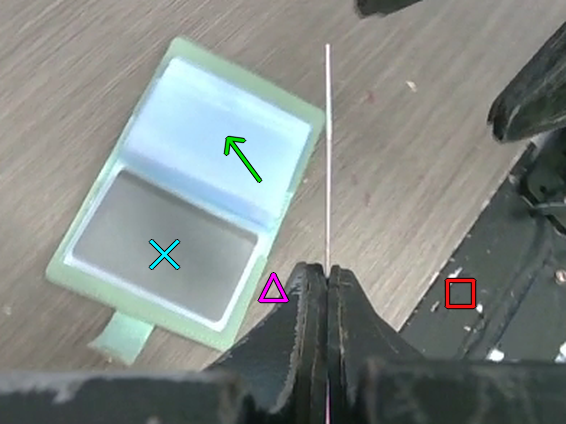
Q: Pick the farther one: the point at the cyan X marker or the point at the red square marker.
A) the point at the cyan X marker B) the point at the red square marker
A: B
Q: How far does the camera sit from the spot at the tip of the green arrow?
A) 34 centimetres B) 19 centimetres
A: A
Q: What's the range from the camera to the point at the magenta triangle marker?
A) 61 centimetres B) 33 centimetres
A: B
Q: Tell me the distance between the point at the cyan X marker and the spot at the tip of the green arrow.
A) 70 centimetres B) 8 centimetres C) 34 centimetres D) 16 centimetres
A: B
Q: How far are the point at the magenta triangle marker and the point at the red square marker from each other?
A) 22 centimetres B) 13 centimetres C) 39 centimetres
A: B
